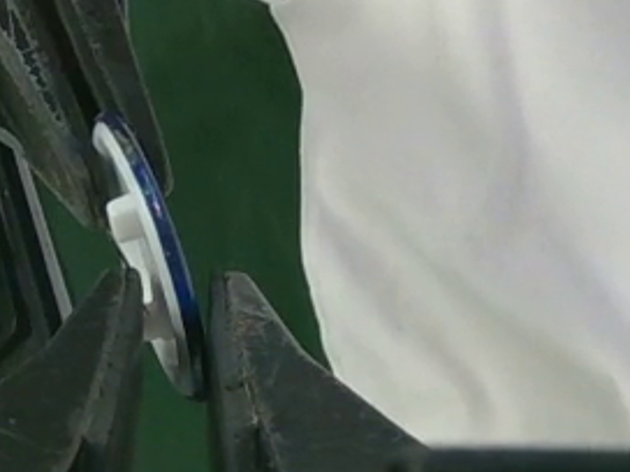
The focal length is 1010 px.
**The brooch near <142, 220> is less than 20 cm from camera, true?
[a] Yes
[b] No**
[a] Yes

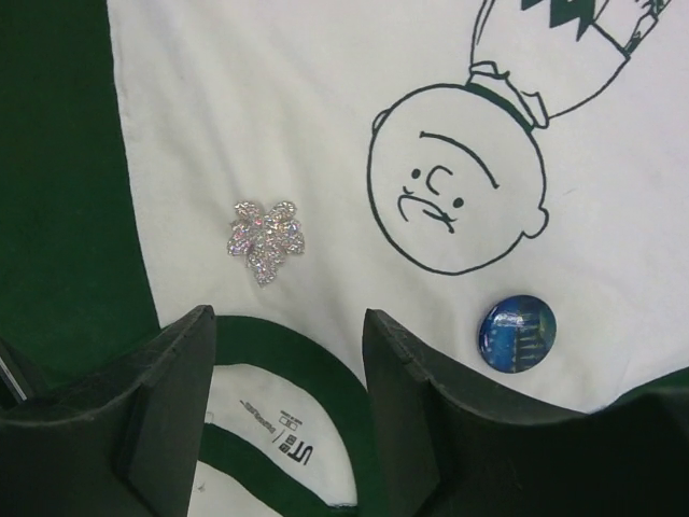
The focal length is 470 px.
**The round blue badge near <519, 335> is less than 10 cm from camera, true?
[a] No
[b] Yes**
[a] No

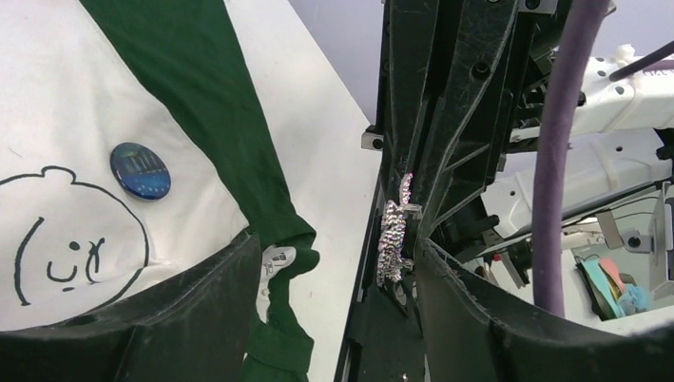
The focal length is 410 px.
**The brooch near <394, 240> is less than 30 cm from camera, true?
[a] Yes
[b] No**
[a] Yes

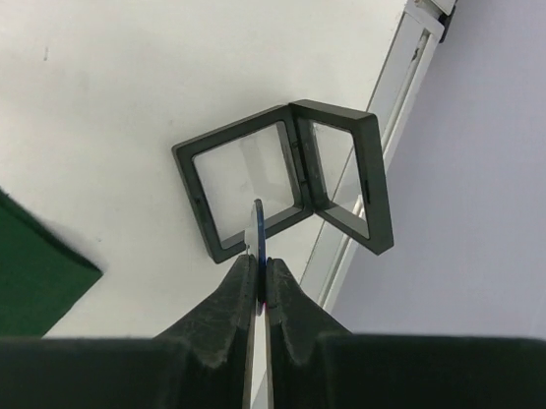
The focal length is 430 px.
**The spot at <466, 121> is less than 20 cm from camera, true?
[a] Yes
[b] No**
[b] No

